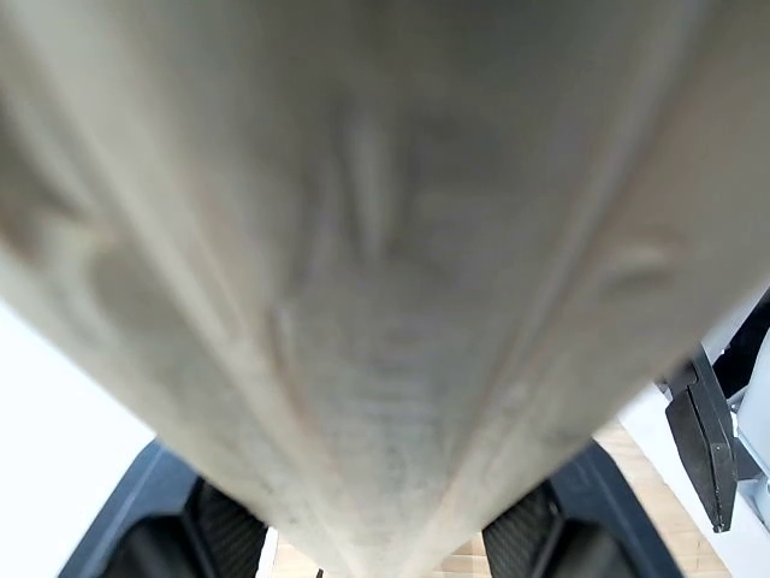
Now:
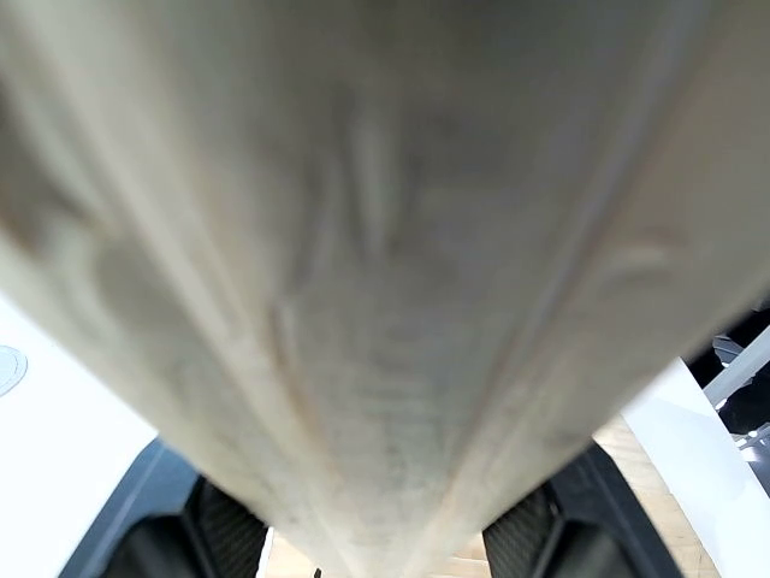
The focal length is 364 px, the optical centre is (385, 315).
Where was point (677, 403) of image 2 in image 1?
hidden
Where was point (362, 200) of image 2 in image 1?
moved
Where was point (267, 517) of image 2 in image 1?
on the gripper
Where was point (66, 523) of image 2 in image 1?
out of view
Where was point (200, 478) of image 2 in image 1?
on the gripper
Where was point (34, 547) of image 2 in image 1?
out of view
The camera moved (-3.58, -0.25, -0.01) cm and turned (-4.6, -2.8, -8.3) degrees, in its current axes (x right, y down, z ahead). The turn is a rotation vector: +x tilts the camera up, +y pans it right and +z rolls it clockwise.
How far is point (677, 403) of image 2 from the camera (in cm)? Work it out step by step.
Match in image 1: hidden, so can't triangulate
Depth by eye ≈ 34.1 cm
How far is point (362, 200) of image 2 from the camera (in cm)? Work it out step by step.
Match in image 1: it moved, so can't triangulate
Depth by eye ≈ 3.3 cm
